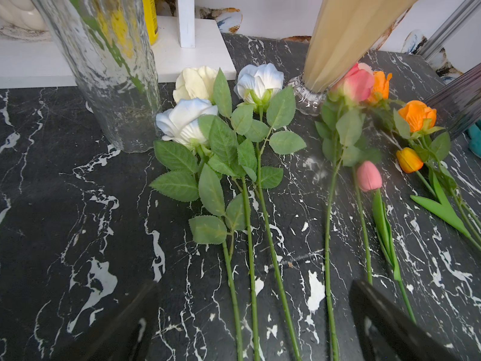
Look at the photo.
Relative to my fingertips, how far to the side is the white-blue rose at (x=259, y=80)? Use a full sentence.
Measured left/right from the fingertips, the white-blue rose at (x=259, y=80) sits 0.2 inches to the right.
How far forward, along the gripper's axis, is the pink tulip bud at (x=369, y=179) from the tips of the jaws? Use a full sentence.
The fingertips would come level with the pink tulip bud at (x=369, y=179) after a forward move of 8.4 inches.
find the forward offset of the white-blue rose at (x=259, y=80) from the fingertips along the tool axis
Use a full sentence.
In the gripper's forward direction, the gap from the tips to the white-blue rose at (x=259, y=80) measures 10.8 inches.
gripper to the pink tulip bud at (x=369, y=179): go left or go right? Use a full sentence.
In this image, the pink tulip bud at (x=369, y=179) sits on the gripper's right.
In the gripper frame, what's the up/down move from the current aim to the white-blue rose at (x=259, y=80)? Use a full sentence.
Relative to where the jaws point in the wrist view, the white-blue rose at (x=259, y=80) is 2.8 inches up.
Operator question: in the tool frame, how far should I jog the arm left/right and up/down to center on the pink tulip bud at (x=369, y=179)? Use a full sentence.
The gripper should go 6.9 inches to the right and 2.3 inches down.
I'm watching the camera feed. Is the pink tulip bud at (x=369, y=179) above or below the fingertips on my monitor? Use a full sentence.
In the shot, the pink tulip bud at (x=369, y=179) is above the fingertips.
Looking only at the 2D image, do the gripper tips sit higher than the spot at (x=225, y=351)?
Yes.
